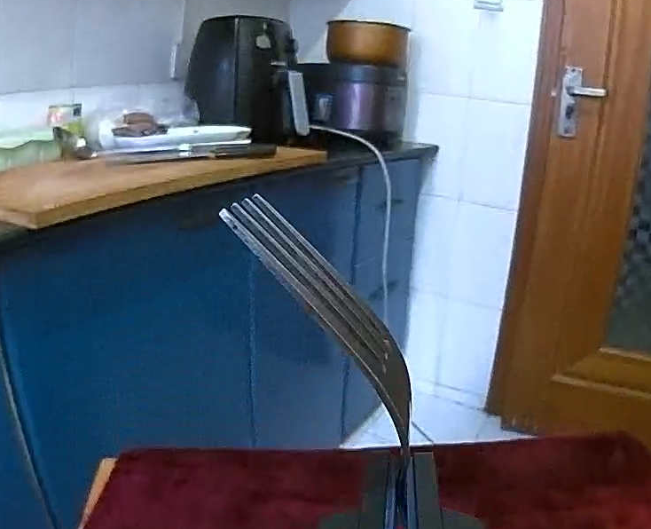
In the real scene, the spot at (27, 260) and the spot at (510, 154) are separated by 4.1 ft, point to point.
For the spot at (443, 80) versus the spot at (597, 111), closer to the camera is the spot at (597, 111).
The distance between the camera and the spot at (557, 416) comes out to 4.7 ft.
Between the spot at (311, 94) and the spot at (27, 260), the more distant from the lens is the spot at (311, 94).
